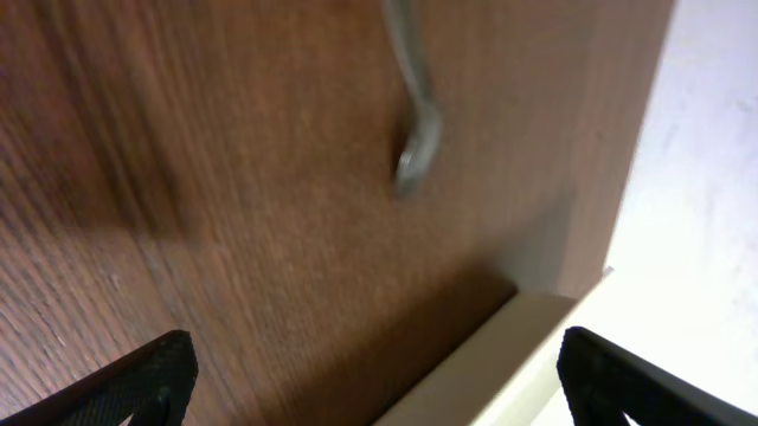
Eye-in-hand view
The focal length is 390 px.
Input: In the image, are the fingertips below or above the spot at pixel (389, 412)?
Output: above
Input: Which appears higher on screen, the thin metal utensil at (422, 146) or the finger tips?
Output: the thin metal utensil at (422, 146)
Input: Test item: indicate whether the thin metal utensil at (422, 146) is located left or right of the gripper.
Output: right
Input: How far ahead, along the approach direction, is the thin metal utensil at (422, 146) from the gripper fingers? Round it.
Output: 7 cm
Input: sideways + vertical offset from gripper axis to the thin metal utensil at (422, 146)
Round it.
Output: right: 2 cm; up: 3 cm
